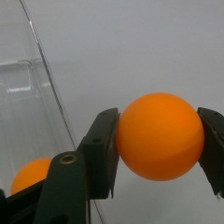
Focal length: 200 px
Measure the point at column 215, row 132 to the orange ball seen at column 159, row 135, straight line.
About 19 mm apart.
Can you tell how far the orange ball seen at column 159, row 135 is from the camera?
About 69 mm from the camera.
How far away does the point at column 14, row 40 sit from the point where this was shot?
244 mm.
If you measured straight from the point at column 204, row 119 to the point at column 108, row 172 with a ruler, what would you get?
About 43 mm.
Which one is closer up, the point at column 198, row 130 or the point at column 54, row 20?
The point at column 198, row 130, it seems.
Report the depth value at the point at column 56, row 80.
About 226 mm.
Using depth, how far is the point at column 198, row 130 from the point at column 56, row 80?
I'd say 185 mm.
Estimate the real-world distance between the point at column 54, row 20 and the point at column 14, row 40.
They're about 59 mm apart.
